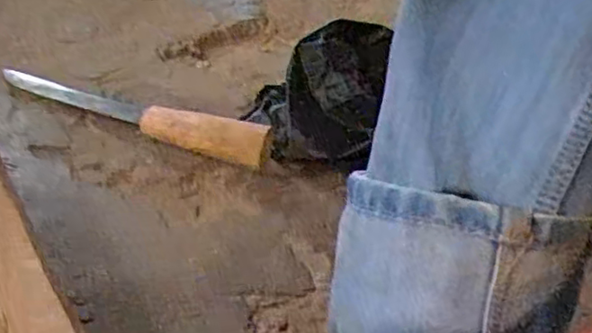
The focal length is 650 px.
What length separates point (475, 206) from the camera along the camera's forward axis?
0.958 feet

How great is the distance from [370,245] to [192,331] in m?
0.21

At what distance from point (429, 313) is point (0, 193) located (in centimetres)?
33.4

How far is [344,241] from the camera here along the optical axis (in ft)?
1.14

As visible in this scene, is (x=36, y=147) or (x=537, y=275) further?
(x=36, y=147)

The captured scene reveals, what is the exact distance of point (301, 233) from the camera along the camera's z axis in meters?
0.57

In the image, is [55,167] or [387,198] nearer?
[387,198]

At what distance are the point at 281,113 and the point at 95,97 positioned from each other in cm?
19.7

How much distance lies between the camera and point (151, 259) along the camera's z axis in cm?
52.4

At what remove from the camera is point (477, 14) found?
30.8 cm

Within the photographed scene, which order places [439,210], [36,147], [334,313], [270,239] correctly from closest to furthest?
[439,210], [334,313], [270,239], [36,147]

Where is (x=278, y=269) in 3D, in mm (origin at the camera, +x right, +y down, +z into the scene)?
(-14, 83, 529)

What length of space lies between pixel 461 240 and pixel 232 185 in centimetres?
34.8

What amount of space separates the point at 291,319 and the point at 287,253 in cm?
7.0

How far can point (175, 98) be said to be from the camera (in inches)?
28.94

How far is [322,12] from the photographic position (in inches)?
45.03

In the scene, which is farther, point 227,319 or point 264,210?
point 264,210

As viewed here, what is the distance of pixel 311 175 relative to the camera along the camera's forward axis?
632 mm

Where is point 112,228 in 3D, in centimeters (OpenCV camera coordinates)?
(-15.3, 5.1, 54.8)

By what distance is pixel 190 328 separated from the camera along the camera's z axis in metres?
0.47

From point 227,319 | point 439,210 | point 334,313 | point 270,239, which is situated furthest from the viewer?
point 270,239

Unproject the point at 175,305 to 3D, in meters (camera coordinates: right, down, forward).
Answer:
(-0.089, 0.103, 0.488)

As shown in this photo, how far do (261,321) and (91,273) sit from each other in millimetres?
134
